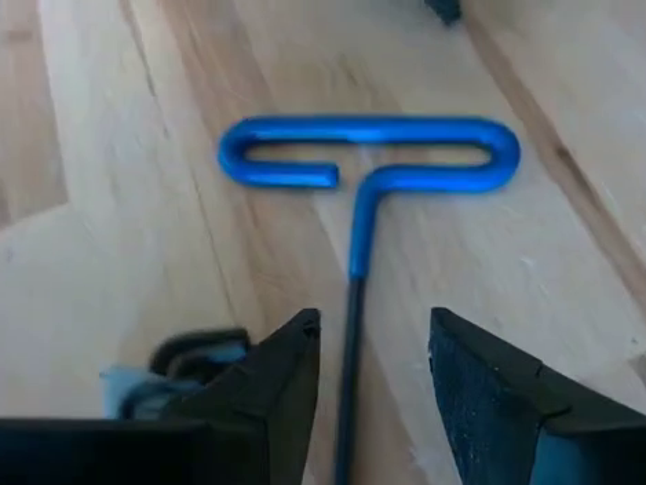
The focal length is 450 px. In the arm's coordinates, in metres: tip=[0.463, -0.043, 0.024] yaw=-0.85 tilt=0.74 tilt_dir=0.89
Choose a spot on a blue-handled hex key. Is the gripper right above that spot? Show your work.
Blue-handled hex key: at (371, 130)
Going straight down, the gripper lands at: (387, 349)
Offset right in the image ≈ -0.003 m
Offset up in the image ≈ 0.076 m
Image right, in the arm's axes = (cos(yaw), sin(yaw)) = (cos(-0.85), sin(-0.85)) = (0.660, -0.751)
Image up, in the arm's axes = (-sin(yaw), cos(yaw)) = (0.751, 0.660)
Move = offset right · image right + offset up · image up = -0.003 · (0.660, -0.751) + 0.076 · (0.751, 0.660) = (0.055, 0.052) m
Target = tip + move = (0.463, -0.043) + (0.055, 0.052) = (0.518, 0.009) m
Distance to move = √(0.055² + 0.052²) = 0.076 m
Lined up (within 0.02 m)? 0.076 ≥ 0.02, so no
